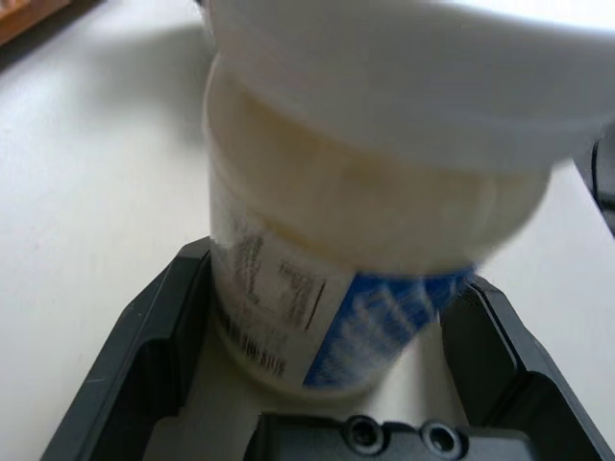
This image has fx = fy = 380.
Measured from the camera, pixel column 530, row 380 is 6.7cm away.
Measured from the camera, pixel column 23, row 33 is 22.3cm away.
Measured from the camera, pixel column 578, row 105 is 4.6cm away.
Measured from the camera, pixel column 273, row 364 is 7.9cm away.
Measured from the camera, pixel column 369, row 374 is 8.5cm away.
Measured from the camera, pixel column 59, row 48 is 21.8cm away.
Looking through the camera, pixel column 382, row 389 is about 9.9cm away.
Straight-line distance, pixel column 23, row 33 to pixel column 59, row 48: 2.7cm.
